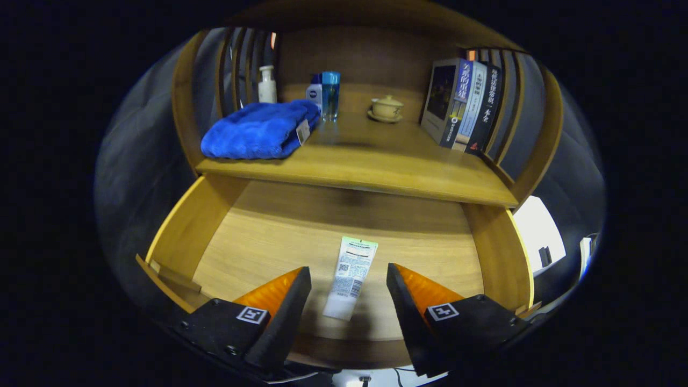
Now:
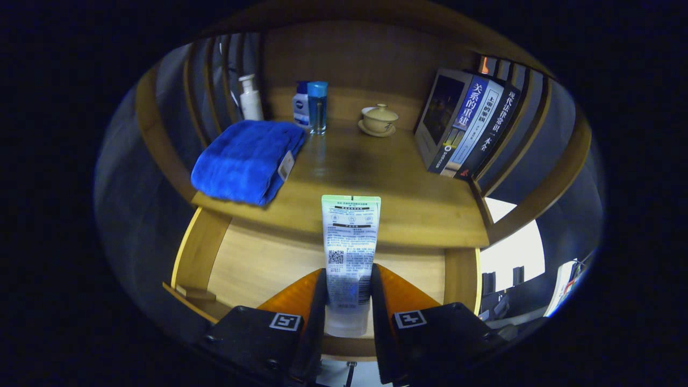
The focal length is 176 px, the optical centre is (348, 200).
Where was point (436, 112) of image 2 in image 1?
[437, 96]
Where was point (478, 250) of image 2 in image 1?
[509, 212]
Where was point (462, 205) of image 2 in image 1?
[480, 170]
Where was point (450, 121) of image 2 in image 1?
[451, 96]
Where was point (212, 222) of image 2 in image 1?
[212, 198]
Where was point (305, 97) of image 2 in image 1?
[319, 86]
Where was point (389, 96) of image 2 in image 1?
[394, 90]
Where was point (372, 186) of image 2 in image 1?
[390, 151]
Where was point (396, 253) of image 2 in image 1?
[421, 231]
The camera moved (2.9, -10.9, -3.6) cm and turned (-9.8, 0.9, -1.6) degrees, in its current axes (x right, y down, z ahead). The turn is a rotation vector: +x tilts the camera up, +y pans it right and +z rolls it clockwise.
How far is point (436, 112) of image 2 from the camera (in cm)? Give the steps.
In image 1: (437, 96)
Lens distortion: too large to triangulate
Depth ≈ 29.3 cm
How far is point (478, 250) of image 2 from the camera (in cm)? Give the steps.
In image 1: (509, 212)
Lens distortion: too large to triangulate
Depth ≈ 24.2 cm
